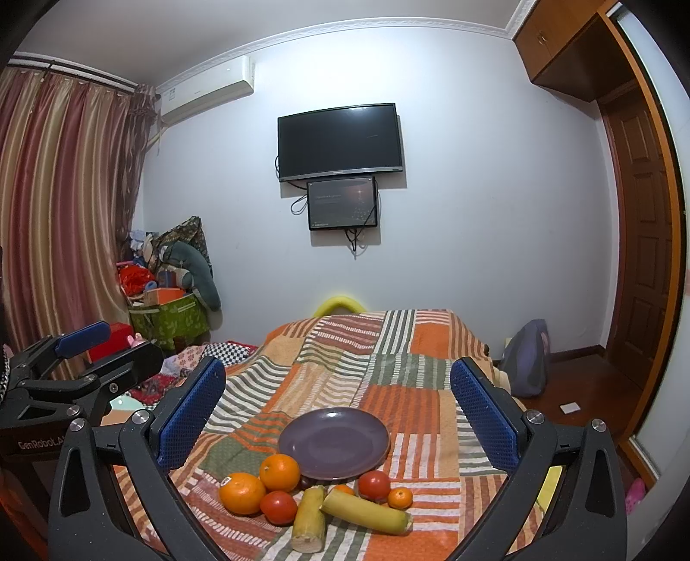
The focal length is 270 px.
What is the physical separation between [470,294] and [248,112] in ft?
6.115

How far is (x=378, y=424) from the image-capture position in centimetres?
43.4

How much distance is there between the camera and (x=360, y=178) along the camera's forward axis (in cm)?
136.7

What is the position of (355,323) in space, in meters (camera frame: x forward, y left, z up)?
(0.852, -0.059, -0.121)

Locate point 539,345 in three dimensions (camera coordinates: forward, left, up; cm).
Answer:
(116.0, -114.0, -33.7)

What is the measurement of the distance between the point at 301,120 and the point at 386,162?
1.866 feet

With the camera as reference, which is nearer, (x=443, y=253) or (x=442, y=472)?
(x=442, y=472)

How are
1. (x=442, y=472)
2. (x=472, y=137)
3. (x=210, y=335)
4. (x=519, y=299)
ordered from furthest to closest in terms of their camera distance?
(x=210, y=335) → (x=519, y=299) → (x=472, y=137) → (x=442, y=472)

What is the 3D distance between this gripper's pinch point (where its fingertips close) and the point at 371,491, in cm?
27.9

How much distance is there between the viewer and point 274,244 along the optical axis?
63.54 inches

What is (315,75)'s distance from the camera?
1.339m

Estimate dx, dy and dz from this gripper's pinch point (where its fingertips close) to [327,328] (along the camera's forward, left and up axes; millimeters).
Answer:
(689, 32, -95)

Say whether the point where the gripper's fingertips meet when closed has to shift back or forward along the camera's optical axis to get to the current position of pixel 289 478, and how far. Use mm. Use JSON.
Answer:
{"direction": "forward", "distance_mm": 161}

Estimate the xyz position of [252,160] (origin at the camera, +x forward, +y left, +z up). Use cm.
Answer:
(153.0, 54.3, 81.1)

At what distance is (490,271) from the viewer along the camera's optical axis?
1.403 meters

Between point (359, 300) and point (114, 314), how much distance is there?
164.0 centimetres

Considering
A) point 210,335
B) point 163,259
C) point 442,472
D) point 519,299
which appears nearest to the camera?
point 442,472

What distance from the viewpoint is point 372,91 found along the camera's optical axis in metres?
1.307

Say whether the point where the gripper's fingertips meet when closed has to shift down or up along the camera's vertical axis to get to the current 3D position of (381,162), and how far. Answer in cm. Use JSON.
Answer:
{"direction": "up", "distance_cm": 71.5}

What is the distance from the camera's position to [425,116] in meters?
1.288

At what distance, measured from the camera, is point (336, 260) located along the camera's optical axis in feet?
5.135

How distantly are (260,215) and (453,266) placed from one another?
1215mm

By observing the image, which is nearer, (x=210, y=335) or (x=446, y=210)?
(x=446, y=210)

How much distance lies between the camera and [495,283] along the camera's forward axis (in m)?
1.410

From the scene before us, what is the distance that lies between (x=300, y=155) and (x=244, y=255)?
2.391ft

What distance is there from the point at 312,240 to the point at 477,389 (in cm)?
152.6

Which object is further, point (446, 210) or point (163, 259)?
point (163, 259)
